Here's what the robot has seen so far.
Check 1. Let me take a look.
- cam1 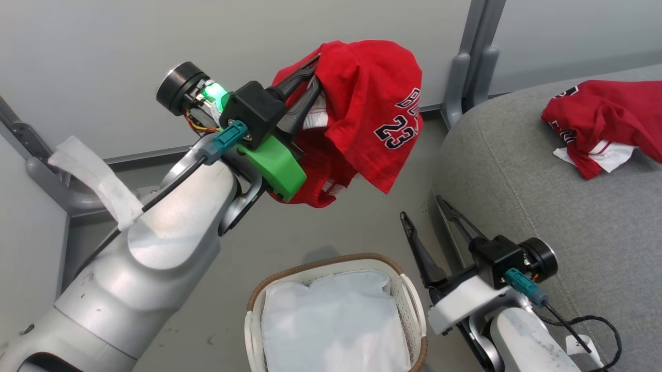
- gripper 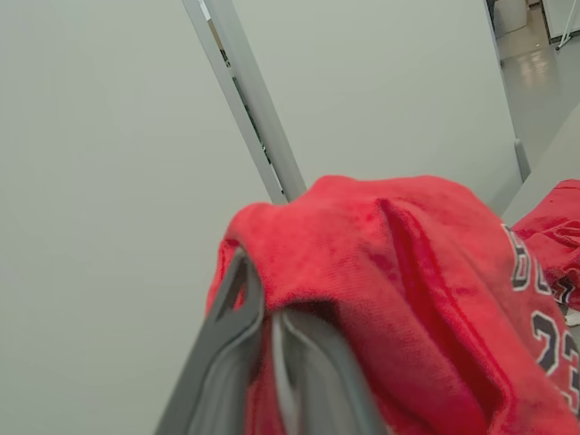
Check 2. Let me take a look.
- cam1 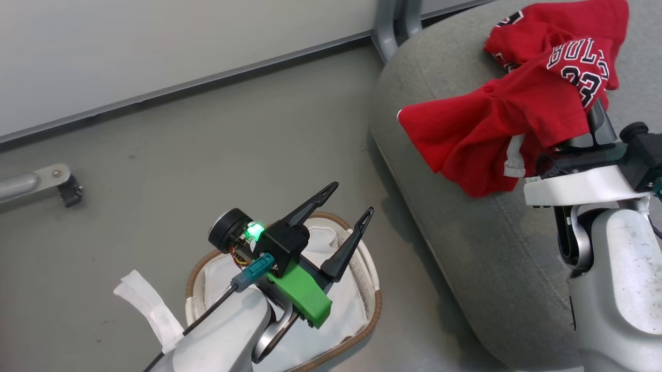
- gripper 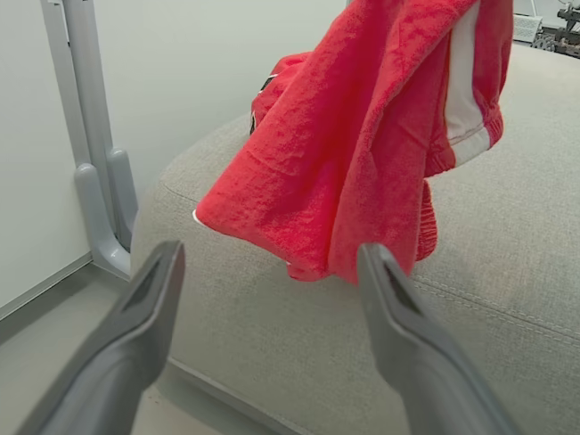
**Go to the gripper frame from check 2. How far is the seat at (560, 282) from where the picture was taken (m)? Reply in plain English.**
It's roughly 0.334 m from the lens.

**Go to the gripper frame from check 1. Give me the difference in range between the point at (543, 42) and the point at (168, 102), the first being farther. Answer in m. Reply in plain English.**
Around 2.928 m, I think.

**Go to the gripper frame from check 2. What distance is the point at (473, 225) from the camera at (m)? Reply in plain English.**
The camera is 0.377 m from the point at (473, 225).

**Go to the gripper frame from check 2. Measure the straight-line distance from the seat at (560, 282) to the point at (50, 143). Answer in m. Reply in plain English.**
Best guess: 0.637 m.

